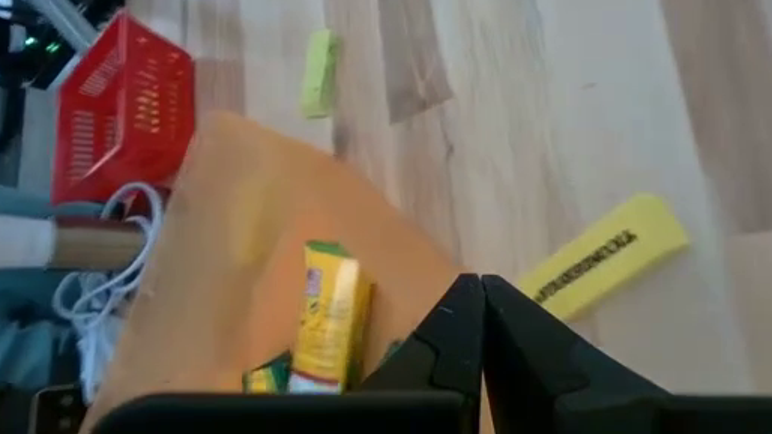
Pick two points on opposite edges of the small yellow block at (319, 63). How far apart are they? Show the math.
Physical span ≈ 5.2 cm
Endpoints: (315, 118), (323, 30)
Span in pixels = √((323 - 315)² + (118 - 30)²) = 88 px
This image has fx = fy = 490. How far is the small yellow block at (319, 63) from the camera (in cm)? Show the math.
Depth = focal length × physical span / span in pixels = 490 × 5.2 / 88 = 29.0 cm
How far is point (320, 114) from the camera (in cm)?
28.5
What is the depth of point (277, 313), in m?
0.29
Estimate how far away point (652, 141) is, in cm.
16.8
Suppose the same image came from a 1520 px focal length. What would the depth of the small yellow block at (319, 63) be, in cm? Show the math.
Depth = focal length × physical span / span in pixels = 1520 × 5.2 / 88 = 89.8 cm
